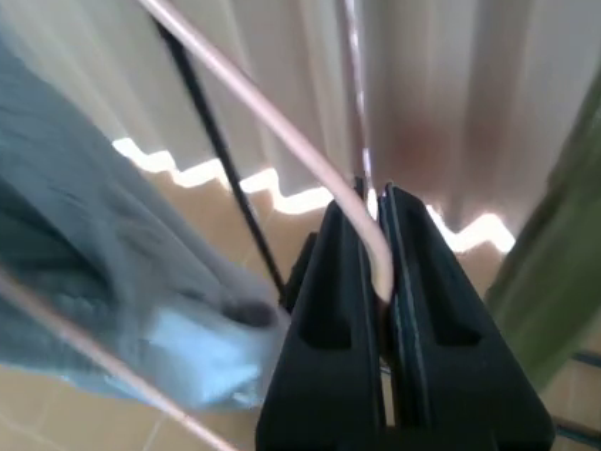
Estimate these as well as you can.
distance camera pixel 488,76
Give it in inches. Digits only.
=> 26.9
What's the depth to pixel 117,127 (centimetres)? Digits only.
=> 114.6
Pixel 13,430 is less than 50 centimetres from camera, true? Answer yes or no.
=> No.
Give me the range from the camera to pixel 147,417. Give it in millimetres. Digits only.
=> 1078
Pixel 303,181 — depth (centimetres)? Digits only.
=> 110.6
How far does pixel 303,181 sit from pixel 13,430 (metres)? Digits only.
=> 0.901
